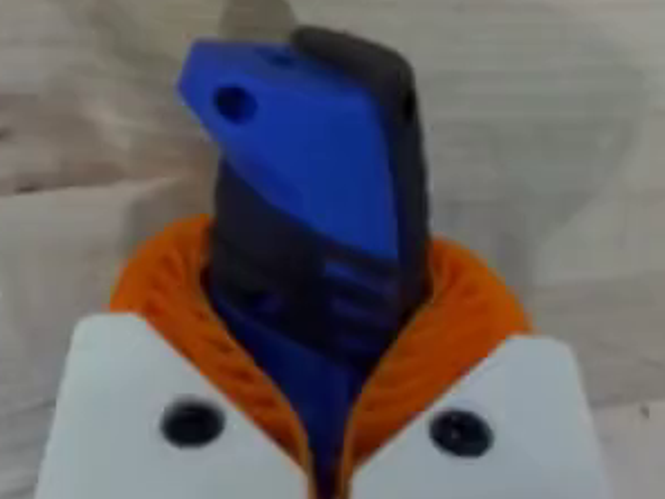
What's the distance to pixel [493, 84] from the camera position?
21.6 centimeters
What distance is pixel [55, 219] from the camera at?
20.4 centimeters
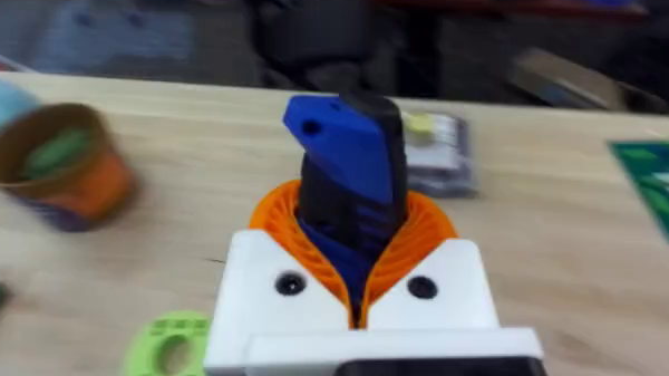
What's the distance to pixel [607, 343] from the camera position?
39.1 centimeters
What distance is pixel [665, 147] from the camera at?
57.4 centimeters
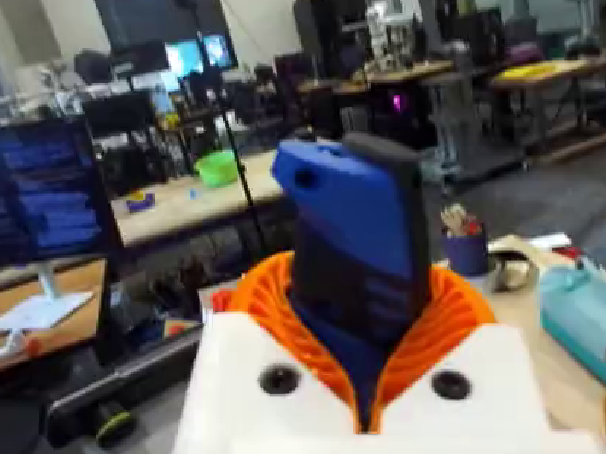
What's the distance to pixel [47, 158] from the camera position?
118.0 centimeters
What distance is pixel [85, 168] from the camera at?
118.6 centimeters
